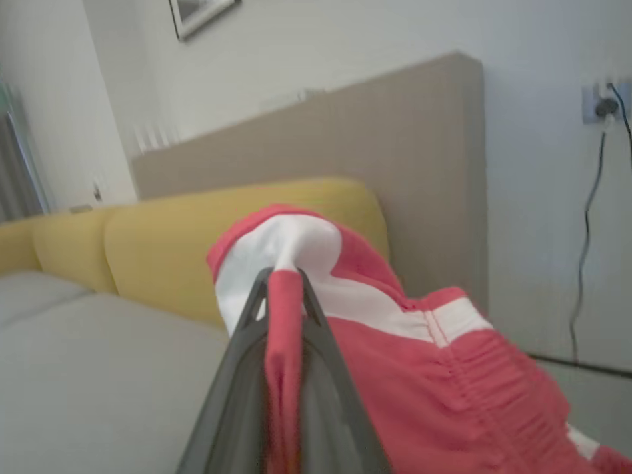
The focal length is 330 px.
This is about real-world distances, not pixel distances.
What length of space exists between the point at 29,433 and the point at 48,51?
86.41 inches

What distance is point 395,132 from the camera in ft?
2.678

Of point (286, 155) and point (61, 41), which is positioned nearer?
point (286, 155)

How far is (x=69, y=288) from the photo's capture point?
4.469 feet

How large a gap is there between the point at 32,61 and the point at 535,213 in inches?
112.56

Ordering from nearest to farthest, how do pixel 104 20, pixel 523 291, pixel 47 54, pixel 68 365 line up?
pixel 68 365, pixel 523 291, pixel 104 20, pixel 47 54

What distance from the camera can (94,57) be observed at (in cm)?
145.9

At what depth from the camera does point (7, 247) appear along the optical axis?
1855 millimetres

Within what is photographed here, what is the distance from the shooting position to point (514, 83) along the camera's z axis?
88.3 centimetres

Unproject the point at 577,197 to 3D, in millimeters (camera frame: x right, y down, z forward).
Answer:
(652, -98, 872)

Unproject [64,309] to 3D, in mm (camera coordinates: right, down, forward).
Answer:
(-913, 261, 1071)

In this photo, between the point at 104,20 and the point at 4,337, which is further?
the point at 104,20

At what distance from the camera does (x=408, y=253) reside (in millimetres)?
881

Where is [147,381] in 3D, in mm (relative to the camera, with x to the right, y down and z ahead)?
(-330, 284, 592)

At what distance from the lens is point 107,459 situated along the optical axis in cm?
42.9

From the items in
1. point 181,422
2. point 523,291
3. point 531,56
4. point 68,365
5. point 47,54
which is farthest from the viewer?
point 47,54

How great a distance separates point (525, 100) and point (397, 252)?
49.6cm

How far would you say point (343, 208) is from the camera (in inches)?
28.30

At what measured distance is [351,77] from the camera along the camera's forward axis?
1.104 m

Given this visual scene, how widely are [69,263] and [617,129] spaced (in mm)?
2153

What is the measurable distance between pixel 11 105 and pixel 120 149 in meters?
1.516

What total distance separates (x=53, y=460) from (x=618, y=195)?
4.139 ft

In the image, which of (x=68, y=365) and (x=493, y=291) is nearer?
(x=68, y=365)
